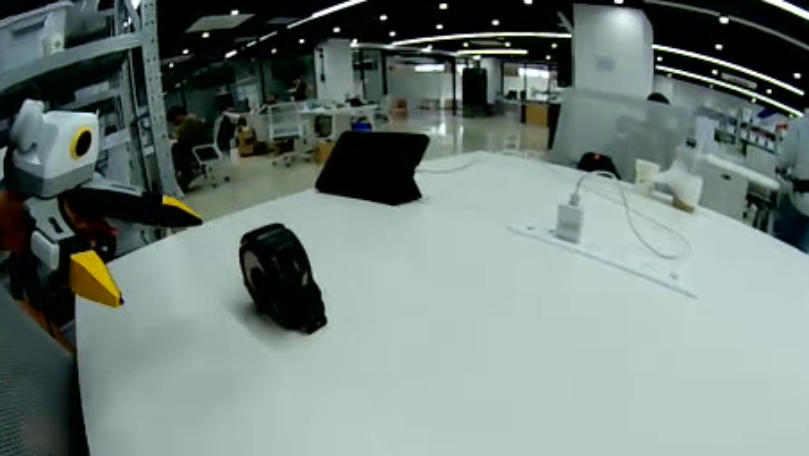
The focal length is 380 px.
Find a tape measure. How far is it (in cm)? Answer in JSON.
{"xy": [284, 274], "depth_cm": 32.7}
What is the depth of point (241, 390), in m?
0.277
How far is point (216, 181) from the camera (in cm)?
405.2
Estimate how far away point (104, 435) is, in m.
0.227
